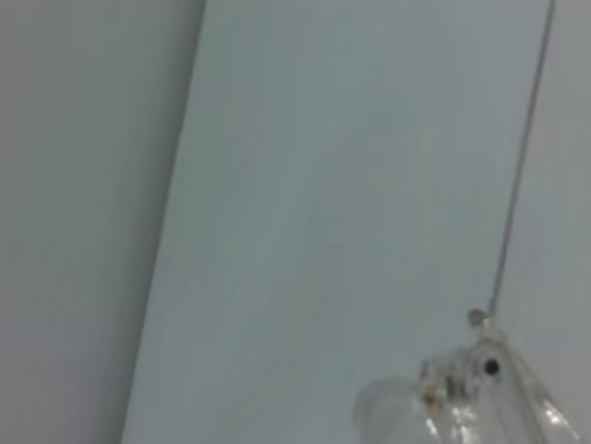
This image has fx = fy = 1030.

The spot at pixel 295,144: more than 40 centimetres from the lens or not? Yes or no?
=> yes
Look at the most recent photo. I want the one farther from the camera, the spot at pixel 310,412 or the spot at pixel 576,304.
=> the spot at pixel 310,412
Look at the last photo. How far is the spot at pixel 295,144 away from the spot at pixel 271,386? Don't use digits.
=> seventeen centimetres
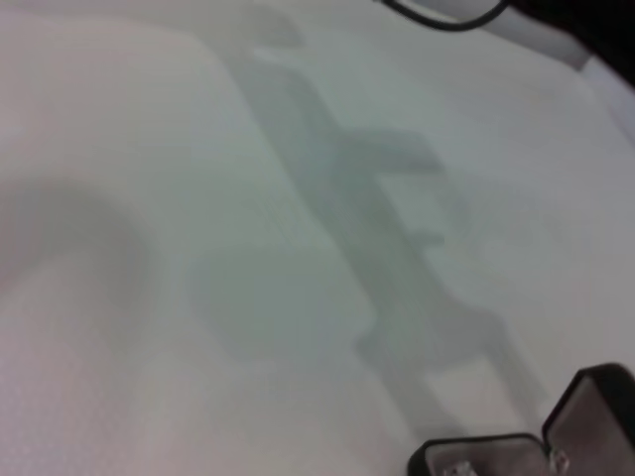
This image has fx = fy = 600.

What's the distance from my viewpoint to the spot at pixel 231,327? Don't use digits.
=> twenty-seven centimetres
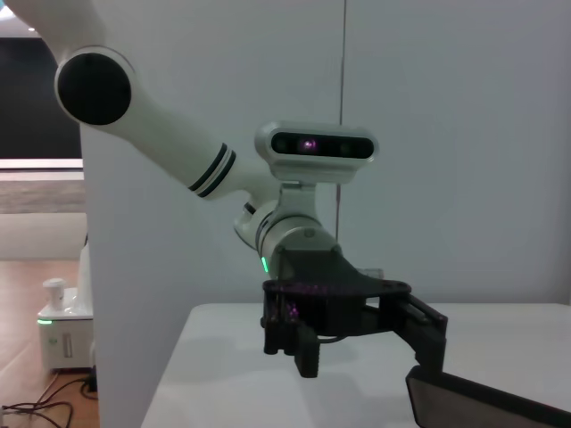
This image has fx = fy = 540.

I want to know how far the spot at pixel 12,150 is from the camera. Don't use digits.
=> four hundred sixty-three centimetres
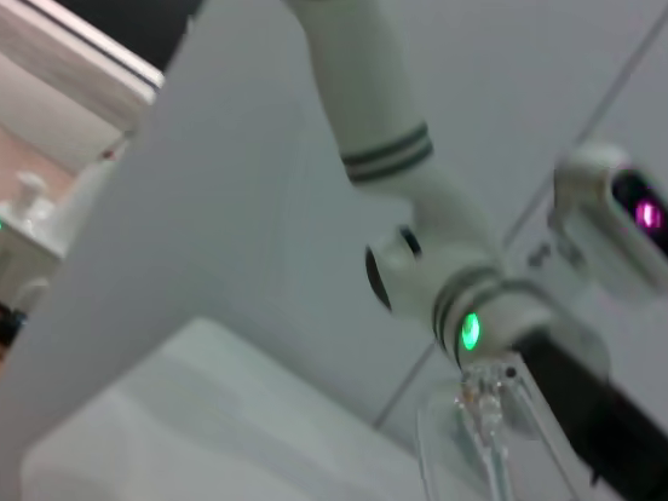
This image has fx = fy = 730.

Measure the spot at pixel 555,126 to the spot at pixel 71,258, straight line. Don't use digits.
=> forty-eight centimetres
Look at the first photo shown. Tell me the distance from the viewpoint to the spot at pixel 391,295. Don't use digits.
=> sixty-five centimetres
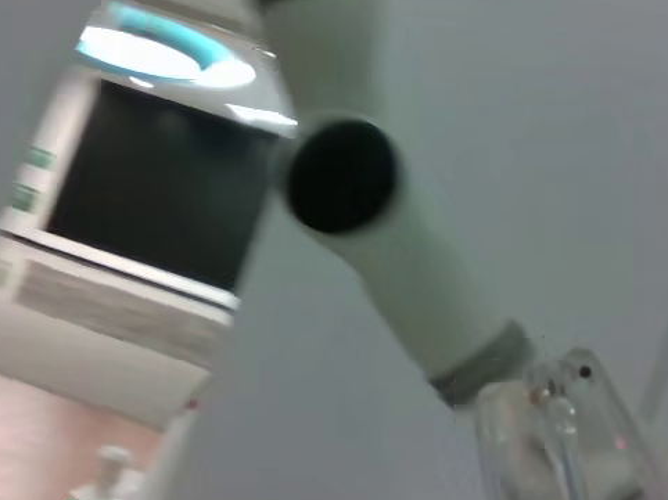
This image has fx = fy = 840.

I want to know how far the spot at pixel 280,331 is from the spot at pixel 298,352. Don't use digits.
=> three centimetres
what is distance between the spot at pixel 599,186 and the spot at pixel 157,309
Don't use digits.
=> four hundred forty-one centimetres
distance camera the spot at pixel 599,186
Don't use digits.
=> seventy-six centimetres
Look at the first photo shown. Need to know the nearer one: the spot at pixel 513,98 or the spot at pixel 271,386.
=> the spot at pixel 513,98
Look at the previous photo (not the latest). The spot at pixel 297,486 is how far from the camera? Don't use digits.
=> fifty-three centimetres
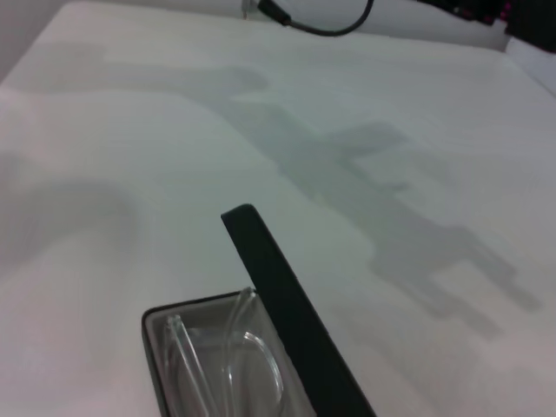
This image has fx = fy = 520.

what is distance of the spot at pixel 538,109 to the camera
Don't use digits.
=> sixty centimetres
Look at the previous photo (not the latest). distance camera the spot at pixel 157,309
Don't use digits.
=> four hundred ninety-six centimetres
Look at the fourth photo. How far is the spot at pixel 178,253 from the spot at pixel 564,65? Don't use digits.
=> forty centimetres
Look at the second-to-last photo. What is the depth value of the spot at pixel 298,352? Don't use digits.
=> eighty centimetres
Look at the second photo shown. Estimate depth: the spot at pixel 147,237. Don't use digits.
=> twenty-eight centimetres
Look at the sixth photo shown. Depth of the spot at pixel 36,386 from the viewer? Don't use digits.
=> twenty-five centimetres
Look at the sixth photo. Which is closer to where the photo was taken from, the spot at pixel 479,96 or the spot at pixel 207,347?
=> the spot at pixel 207,347
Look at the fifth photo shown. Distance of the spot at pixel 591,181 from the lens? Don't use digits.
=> seventy-six centimetres
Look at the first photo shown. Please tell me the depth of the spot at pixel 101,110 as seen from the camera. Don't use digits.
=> eighty-nine centimetres
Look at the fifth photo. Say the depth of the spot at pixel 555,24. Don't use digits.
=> seventy-nine centimetres
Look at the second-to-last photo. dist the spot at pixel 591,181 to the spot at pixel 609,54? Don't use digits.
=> twelve centimetres
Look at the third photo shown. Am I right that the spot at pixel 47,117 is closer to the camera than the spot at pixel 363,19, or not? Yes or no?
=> no
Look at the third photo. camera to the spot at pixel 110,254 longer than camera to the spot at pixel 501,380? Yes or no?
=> yes
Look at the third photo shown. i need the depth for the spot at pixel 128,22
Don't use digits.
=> eighty centimetres
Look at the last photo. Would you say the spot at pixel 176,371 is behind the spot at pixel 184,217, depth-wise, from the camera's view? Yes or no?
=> no
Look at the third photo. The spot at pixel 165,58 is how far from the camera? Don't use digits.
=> eighty-one centimetres
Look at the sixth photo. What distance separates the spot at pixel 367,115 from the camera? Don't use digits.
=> fifty-four centimetres
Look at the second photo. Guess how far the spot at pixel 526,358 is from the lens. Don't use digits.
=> thirty-three centimetres
